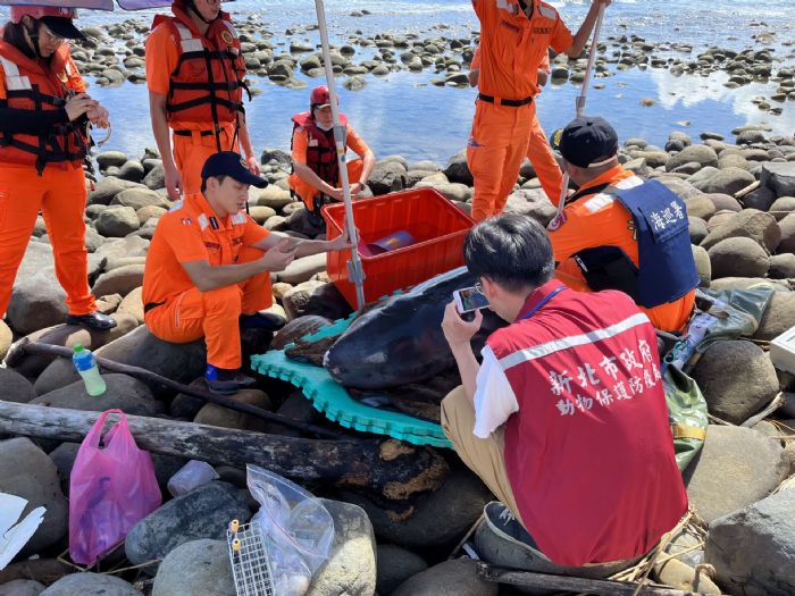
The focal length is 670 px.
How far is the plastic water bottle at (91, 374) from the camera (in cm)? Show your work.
Endpoints: (76, 345), (100, 395)
True span: about 31.0 cm
Apparent span = sqrt((100 - 76)^2 + (395 - 345)^2) = 55 px
Depth = focal length * true span / apparent span = 670 * 31.0 / 55 = 377.6 cm
